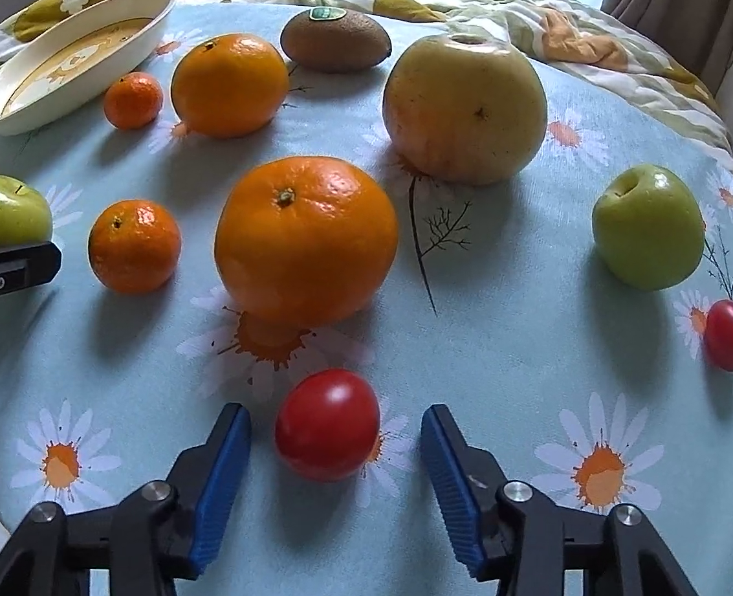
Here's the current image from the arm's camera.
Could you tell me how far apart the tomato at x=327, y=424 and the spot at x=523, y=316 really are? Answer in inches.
approx 3.4 in
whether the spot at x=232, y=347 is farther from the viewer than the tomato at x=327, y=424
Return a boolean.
True
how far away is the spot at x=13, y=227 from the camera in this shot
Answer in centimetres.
About 11.5 cm from the camera.
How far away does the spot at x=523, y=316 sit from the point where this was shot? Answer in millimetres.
It's about 145 mm away.
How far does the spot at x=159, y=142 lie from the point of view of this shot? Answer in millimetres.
The spot at x=159, y=142 sits about 184 mm away.
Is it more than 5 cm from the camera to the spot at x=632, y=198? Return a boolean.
True
